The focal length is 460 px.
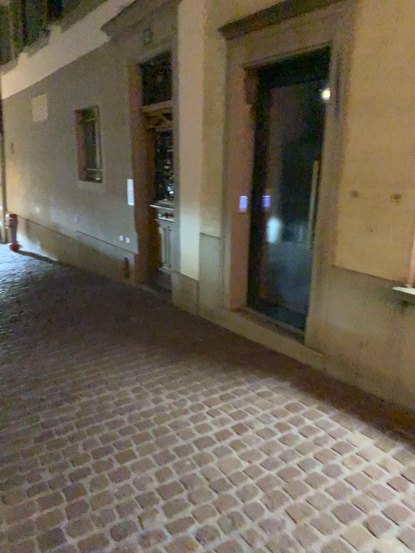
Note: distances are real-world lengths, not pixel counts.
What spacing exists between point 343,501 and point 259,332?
1.85 m

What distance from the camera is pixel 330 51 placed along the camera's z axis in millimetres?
2857

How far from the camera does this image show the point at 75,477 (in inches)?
81.7

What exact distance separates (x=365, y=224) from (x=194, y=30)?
8.00 feet

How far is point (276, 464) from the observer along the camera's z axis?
211 centimetres

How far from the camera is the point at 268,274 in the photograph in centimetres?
379

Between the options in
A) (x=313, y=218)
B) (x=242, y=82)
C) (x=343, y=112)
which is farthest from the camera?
(x=242, y=82)

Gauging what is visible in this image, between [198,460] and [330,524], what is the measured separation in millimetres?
662

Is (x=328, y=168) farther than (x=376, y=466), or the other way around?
(x=328, y=168)

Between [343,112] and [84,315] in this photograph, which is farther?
[84,315]

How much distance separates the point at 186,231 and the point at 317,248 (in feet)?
5.84

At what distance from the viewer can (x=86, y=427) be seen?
248cm

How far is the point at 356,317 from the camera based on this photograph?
2.81 meters

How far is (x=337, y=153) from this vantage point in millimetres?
2822

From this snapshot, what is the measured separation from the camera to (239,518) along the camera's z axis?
1809mm

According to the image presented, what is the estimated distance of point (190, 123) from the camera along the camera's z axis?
13.9ft

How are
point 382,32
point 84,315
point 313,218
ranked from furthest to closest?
point 84,315 > point 313,218 > point 382,32

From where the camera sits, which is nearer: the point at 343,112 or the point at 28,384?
the point at 343,112

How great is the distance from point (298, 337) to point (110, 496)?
72.7 inches

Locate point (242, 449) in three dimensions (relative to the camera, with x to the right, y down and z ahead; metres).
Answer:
(0.17, 0.87, 2.24)

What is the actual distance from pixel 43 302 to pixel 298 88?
3.40 metres

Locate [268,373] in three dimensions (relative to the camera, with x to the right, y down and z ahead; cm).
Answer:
(41, 69, 306)

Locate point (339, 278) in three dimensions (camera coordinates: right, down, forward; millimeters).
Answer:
(840, 52, 2906)
